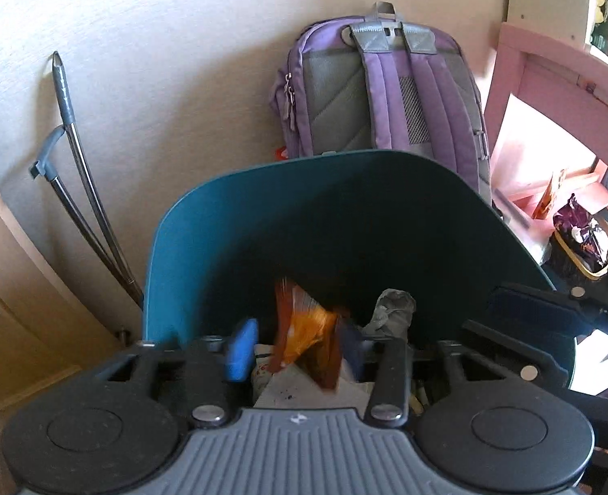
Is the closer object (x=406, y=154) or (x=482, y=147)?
(x=406, y=154)

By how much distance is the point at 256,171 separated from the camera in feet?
0.718

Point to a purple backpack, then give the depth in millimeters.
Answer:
(382, 94), 339 millimeters

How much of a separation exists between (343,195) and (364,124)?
0.554ft

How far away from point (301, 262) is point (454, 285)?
147 millimetres

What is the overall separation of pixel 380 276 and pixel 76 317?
0.567 meters

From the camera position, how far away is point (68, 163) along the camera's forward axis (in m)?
0.343

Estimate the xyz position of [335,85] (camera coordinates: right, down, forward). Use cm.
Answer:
(4.1, -20.8, 35.1)

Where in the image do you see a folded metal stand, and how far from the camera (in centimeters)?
(78, 175), 36.3 centimeters

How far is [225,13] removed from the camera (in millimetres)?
317

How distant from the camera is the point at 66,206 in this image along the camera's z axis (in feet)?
1.105

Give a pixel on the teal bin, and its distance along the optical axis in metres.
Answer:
[203,240], 0.227 metres

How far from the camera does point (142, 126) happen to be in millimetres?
391

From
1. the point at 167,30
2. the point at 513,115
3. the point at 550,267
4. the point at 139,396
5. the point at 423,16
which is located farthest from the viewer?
the point at 550,267

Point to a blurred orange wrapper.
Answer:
(305,338)

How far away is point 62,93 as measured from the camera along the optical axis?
28.0 cm

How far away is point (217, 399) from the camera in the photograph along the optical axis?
6.4cm

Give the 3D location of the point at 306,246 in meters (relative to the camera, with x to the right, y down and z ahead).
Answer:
(0.002, -0.001, 0.287)

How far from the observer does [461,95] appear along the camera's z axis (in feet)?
1.241

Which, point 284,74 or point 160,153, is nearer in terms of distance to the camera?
point 284,74

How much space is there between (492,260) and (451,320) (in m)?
0.079
